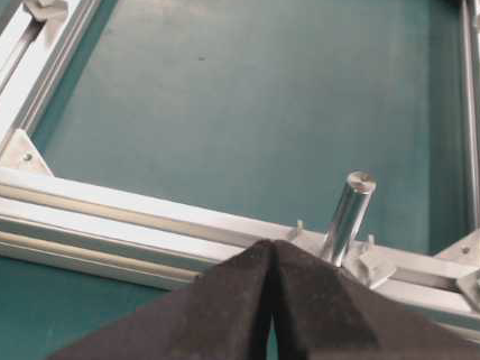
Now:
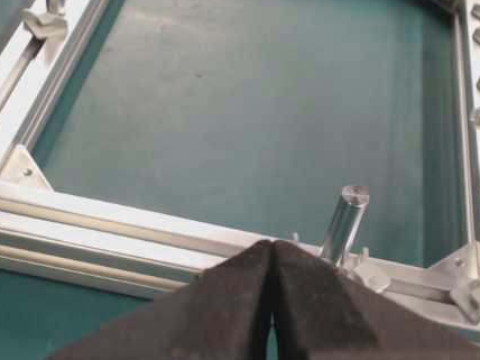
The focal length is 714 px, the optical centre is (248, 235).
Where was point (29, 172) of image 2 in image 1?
[29, 156]
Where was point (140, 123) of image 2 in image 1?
[142, 107]
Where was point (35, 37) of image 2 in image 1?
[35, 19]
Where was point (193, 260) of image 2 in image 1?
[193, 247]
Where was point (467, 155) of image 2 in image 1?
[473, 137]
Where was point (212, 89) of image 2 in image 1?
[215, 72]
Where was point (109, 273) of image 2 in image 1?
[110, 260]
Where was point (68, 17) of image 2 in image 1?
out of view
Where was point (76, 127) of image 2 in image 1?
[77, 111]
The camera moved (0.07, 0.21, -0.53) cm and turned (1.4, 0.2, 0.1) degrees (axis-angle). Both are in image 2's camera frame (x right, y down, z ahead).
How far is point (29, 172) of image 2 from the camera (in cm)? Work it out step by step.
Match in image 1: (29, 156)
Lens distortion: small
Corrected for the turn = (29, 156) rotated by (-1.4, -0.2, -0.1) degrees = (27, 174)
Disparity in x = 27 − 29 = -2 px, too small to triangulate
Depth by eye ≈ 36.1 cm
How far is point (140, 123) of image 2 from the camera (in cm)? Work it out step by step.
Match in image 1: (142, 107)
Lens distortion: small
Corrected for the turn = (142, 107) rotated by (-1.4, -0.2, -0.1) degrees = (140, 125)
Disparity in y = 125 − 123 = 2 px, too small to triangulate
Depth by eye ≈ 41.9 cm
